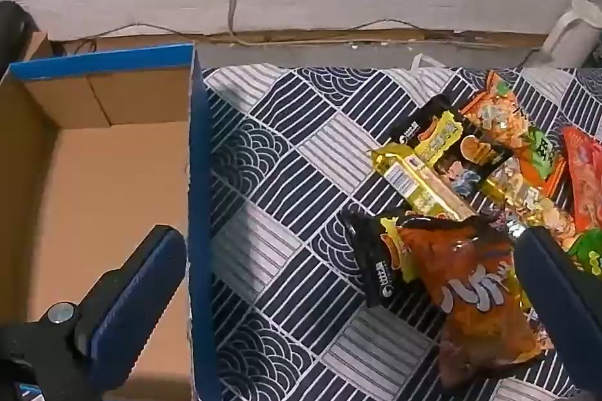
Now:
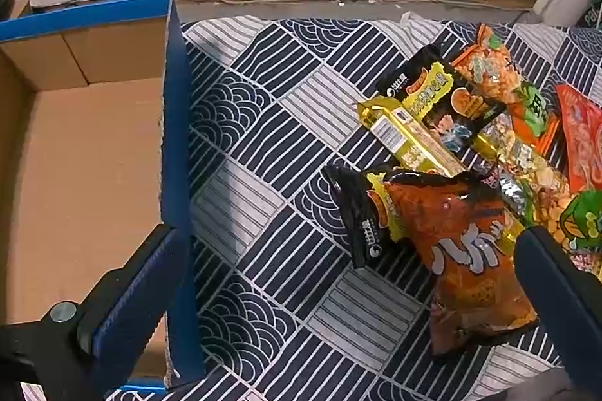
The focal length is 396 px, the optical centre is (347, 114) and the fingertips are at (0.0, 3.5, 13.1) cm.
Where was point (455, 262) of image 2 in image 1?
[463, 301]
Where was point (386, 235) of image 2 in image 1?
[398, 276]
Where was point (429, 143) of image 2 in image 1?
[439, 189]
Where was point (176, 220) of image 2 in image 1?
[197, 257]
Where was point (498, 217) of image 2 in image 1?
[505, 257]
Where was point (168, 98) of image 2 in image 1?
[192, 145]
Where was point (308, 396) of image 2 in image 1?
out of view
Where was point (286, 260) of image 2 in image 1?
[303, 299]
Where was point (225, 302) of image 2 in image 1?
[244, 338]
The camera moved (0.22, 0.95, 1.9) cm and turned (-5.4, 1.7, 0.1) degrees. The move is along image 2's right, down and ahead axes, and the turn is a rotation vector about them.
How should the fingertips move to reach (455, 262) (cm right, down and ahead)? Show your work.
Match in image 1: (463, 301)
Lens distortion: too large to triangulate
Estimated depth ≈ 26.0 cm
Right of the camera ≈ 7.7 cm
Down from the camera ≈ 10.5 cm
Offset = (right, down, depth) - fingertips = (7.7, 10.5, 26.0) - (0.0, 3.5, 13.1) = (7.7, 7.0, 12.9) cm
Would closing now pinch that exact spot? no
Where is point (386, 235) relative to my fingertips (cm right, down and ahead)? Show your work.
Match in image 1: (398, 276)
Lens distortion: small
Corrected for the turn = (398, 276) rotated by (5.4, -1.7, -0.1) degrees = (385, 233)
Shift in y = 233 - 235 = -2 px, too small to triangulate
Estimated depth ≈ 30.6 cm
Right of the camera ≈ 3.1 cm
Down from the camera ≈ 9.7 cm
Offset = (right, down, depth) - fingertips = (3.1, 9.7, 30.6) - (0.0, 3.5, 13.1) = (3.1, 6.2, 17.5) cm
Would closing now pinch that exact spot? no
